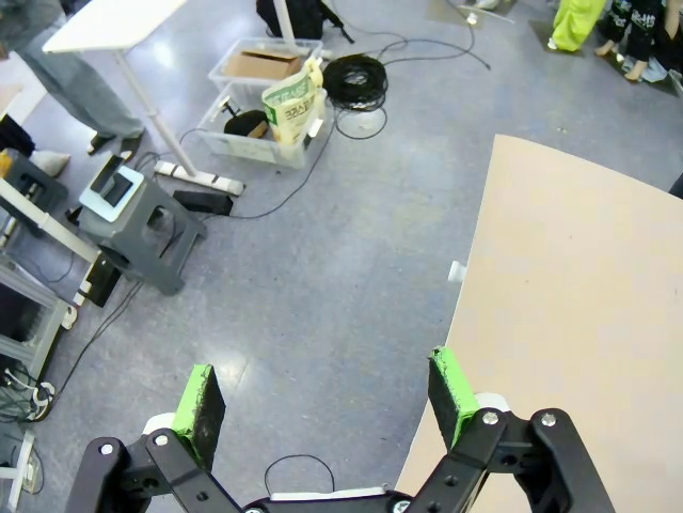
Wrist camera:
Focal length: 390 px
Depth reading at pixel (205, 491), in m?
The depth of pixel (205, 491) is 0.07 m.

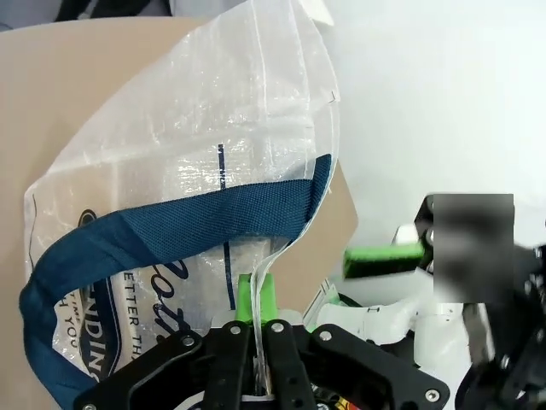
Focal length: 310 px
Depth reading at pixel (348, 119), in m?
The depth of pixel (348, 119) is 1.24 m.

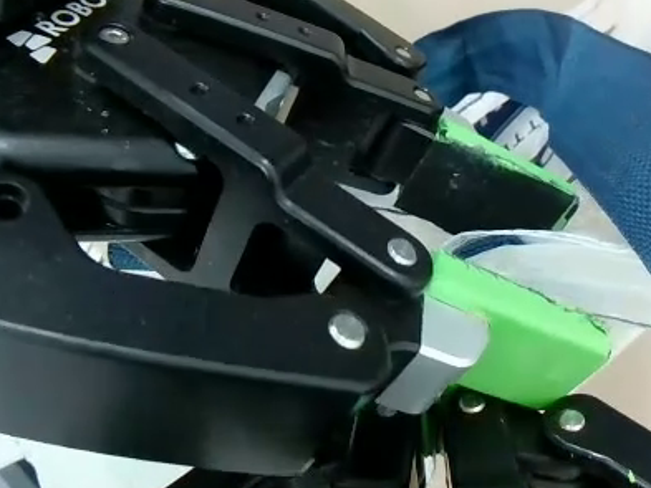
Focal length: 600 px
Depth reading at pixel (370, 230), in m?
The depth of pixel (370, 230) is 0.09 m.

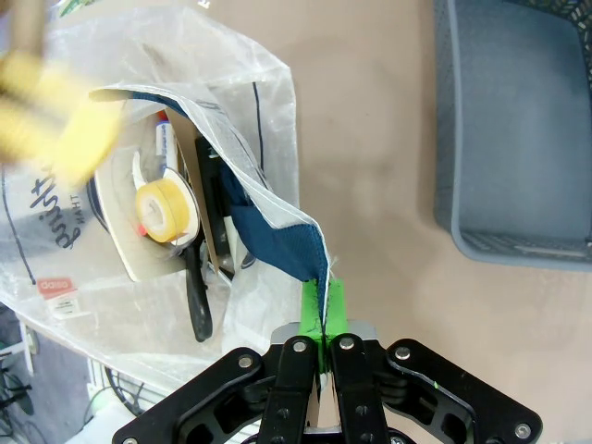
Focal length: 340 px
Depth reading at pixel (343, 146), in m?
The depth of pixel (343, 146) is 0.35 m.

